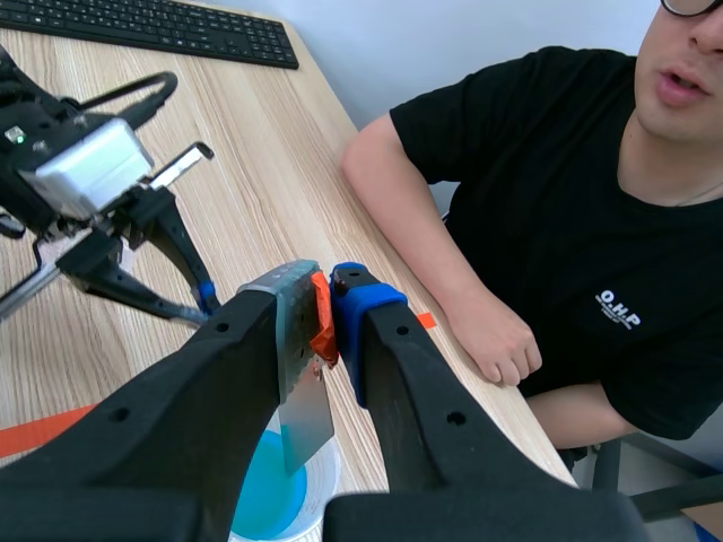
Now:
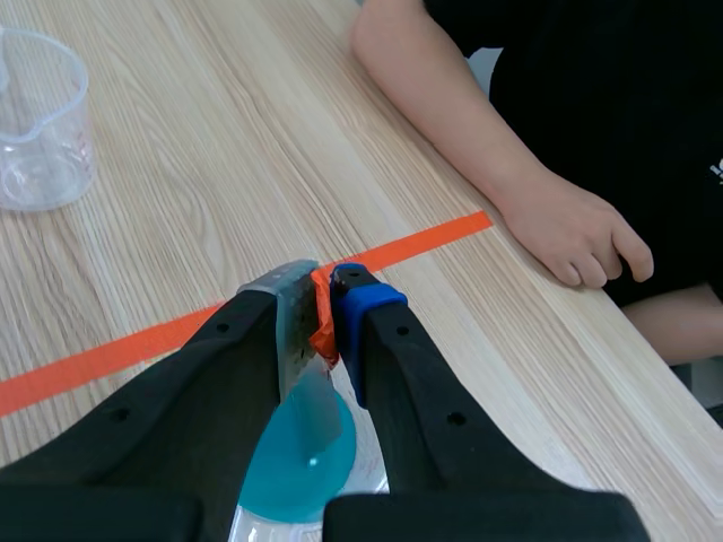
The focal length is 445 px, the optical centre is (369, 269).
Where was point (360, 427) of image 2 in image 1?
[311, 478]
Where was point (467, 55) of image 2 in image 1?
[431, 183]
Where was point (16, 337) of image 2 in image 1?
[64, 382]
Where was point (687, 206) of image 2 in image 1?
[588, 326]
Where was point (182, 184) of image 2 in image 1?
hidden
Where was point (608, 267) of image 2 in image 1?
[521, 369]
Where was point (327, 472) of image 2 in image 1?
[283, 509]
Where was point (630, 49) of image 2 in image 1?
[550, 205]
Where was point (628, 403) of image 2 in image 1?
hidden
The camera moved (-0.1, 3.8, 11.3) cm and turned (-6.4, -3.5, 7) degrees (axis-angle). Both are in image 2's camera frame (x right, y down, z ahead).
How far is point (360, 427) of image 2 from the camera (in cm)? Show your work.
Match in image 1: (311, 478)
Lens distortion: small
With the camera's turn undone = (311, 478) rotated by (6.4, 3.5, -7) degrees = (362, 423)
Parallax in y = 423 - 427 = -4 px, too small to triangulate
Depth: about 25.8 cm
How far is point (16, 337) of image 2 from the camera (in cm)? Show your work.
Match in image 1: (64, 382)
Lens distortion: small
With the camera's turn undone = (64, 382) rotated by (6.4, 3.5, -7) degrees = (121, 359)
Parallax in x = 121 - 16 = 105 px
Pixels from centre = 121 - 369 = -248 px
Depth = (focal length * move right - pixels from centre * move ahead) / parallax = (445 * (-0.1) - (-248) * 11.3) / 105 = (-44.5 - (-2802.4)) / 105 = 2757.9 / 105 = 26.3 cm
